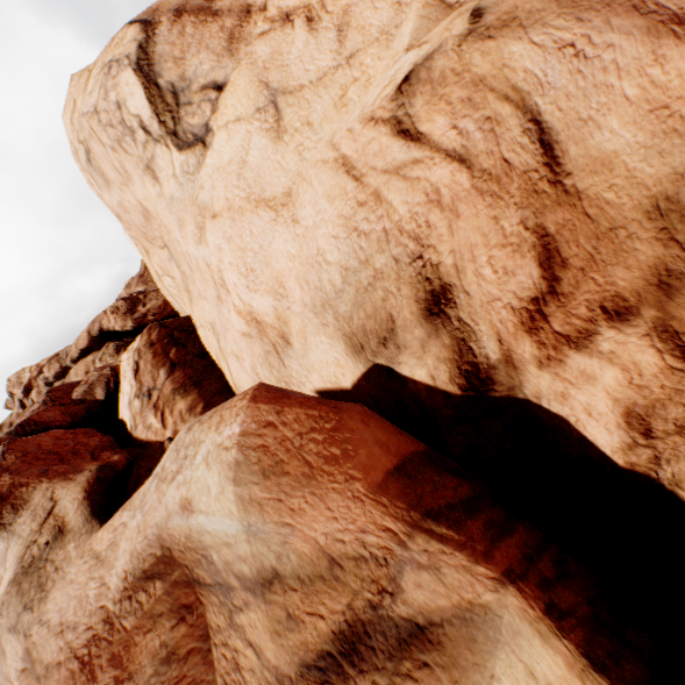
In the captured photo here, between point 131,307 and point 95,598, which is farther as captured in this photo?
point 131,307

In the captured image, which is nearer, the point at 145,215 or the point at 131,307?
the point at 145,215

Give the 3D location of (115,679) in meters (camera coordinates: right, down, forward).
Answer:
(-2.41, 3.58, 4.00)

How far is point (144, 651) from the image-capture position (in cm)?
404

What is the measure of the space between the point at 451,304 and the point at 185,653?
4620 millimetres

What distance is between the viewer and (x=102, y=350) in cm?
3022

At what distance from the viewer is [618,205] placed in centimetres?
315

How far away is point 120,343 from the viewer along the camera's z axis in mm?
30072

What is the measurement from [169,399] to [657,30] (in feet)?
29.0

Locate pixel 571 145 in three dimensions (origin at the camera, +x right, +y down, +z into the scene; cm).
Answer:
(200, -172, 322)

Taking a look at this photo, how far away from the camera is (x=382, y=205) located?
13.3 feet

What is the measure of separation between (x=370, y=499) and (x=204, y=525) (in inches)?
66.5

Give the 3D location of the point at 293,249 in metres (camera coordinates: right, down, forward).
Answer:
(-0.68, -1.29, 5.14)

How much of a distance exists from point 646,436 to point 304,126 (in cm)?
565

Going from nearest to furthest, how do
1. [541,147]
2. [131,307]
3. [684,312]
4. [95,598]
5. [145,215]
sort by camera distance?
[684,312] < [541,147] < [95,598] < [145,215] < [131,307]

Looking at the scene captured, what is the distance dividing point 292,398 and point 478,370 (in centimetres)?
184

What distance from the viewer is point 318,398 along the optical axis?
3.95m

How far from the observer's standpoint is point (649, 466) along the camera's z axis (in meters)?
3.30

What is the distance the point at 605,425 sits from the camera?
10.8 feet

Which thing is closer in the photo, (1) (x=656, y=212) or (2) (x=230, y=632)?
(1) (x=656, y=212)

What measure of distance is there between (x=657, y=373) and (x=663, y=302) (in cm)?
57

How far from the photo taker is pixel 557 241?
3.23 m

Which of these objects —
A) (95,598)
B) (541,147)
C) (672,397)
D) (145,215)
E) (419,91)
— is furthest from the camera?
(145,215)
